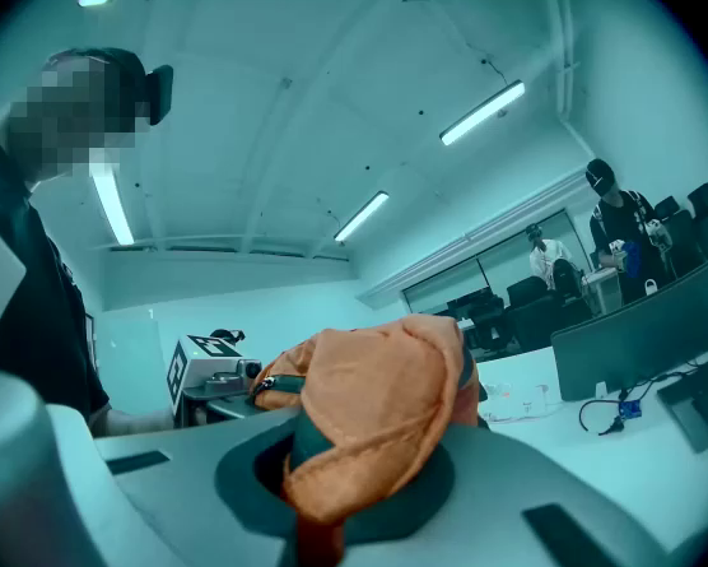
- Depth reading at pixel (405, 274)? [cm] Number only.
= 368
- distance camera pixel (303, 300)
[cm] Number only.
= 346
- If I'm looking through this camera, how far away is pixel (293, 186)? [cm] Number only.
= 259
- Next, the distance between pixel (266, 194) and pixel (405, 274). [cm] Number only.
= 273
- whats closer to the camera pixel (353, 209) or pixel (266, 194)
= pixel (266, 194)
